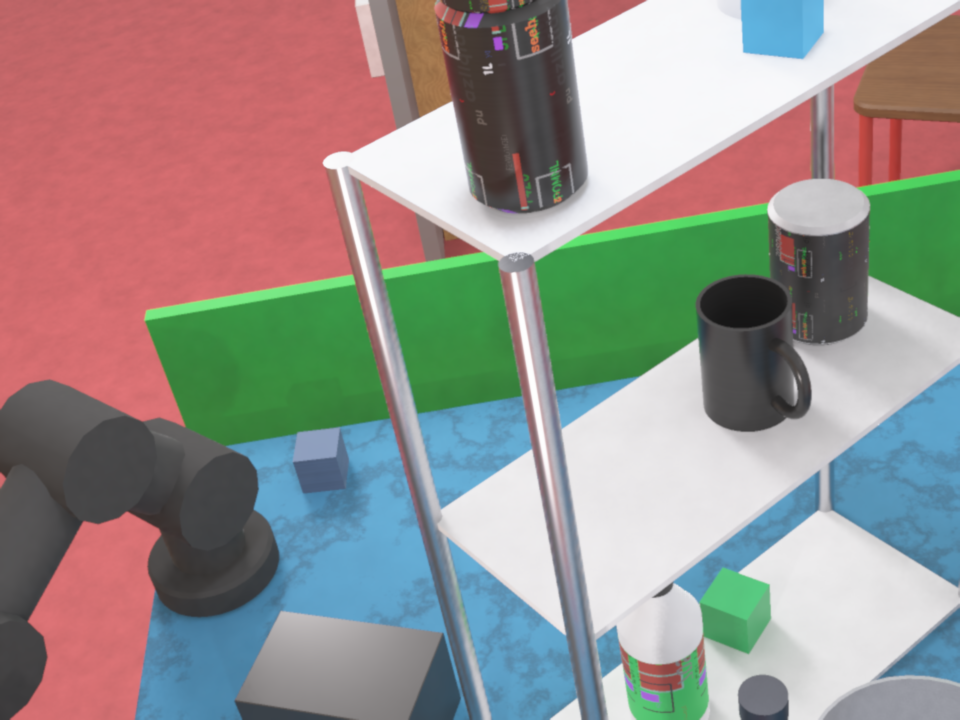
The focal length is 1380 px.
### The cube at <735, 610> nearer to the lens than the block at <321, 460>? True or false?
true

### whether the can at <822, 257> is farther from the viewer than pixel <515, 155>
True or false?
true

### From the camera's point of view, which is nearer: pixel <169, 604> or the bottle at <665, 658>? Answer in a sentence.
I'd say the bottle at <665, 658>.

